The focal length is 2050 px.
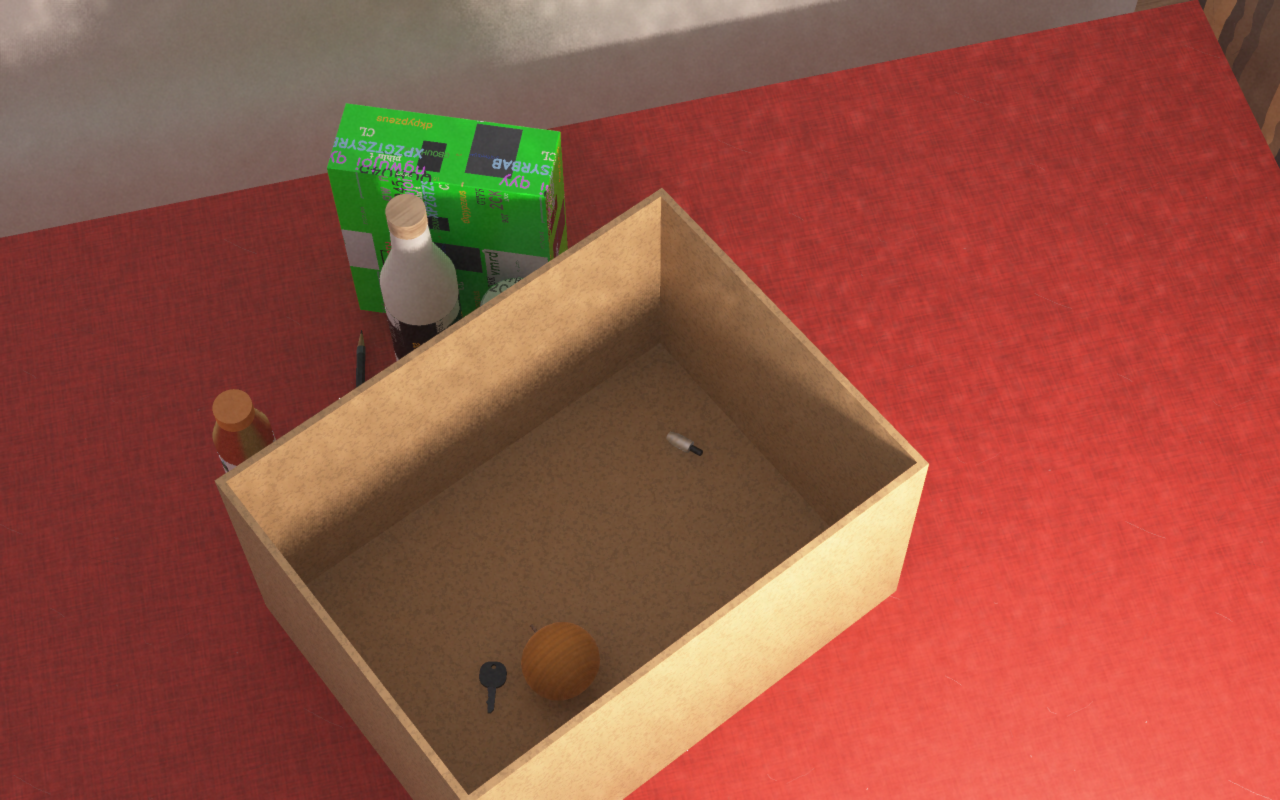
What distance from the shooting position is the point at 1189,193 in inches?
71.36

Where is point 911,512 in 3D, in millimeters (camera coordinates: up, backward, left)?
(-82, -1495, -198)

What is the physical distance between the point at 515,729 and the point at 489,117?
69.8 cm

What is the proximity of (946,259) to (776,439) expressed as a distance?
0.857 ft

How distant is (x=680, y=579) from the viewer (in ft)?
5.349

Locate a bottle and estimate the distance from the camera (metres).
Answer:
(416,279), 1.576 metres

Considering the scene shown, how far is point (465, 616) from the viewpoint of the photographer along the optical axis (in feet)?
5.301

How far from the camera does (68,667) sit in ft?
5.248

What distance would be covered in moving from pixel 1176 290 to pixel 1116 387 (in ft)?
0.375

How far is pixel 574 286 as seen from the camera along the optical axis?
1.561 meters

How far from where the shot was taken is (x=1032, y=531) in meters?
1.653

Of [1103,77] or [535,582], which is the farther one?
[1103,77]

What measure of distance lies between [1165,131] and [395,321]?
0.726 m

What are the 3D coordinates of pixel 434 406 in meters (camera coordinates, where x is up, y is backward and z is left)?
(-0.005, -1.553, 0.156)

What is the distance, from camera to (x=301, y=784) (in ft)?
5.094

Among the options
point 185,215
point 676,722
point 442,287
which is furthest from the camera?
point 185,215

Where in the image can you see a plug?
(683, 443)

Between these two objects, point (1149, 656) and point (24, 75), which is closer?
point (1149, 656)

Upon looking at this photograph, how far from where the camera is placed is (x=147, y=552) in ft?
5.404
